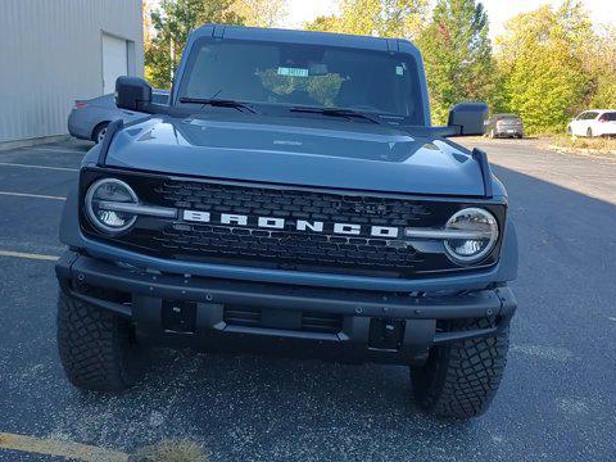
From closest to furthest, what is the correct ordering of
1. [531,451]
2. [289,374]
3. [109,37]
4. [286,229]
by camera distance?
[286,229] < [531,451] < [289,374] < [109,37]

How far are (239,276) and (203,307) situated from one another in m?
0.18

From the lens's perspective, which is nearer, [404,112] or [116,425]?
[116,425]

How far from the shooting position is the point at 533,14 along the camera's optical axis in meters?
56.0

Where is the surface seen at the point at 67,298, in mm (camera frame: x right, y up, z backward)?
(-1071, -300, -2635)

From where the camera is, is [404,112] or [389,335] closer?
[389,335]

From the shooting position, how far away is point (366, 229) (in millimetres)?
2343

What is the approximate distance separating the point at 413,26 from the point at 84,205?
4559 centimetres

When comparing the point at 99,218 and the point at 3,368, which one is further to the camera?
the point at 3,368

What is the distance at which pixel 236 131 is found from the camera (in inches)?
111

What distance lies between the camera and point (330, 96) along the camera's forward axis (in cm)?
380

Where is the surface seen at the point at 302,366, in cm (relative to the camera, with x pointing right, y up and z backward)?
(-3, -79, -351)

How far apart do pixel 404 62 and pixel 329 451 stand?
2.57 m

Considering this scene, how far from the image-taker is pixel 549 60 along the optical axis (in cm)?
4226

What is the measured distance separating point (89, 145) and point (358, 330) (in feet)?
48.3

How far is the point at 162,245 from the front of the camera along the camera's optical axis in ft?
7.73

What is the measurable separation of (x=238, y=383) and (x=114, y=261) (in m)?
1.17

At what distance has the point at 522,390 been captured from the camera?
344 centimetres

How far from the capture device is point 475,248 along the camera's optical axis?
2.46 m

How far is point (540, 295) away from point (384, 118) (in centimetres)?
254

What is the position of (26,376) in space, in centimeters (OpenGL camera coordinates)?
(-150, -77, -314)

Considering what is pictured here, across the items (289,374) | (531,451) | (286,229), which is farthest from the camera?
(289,374)

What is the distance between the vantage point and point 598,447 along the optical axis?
291 cm
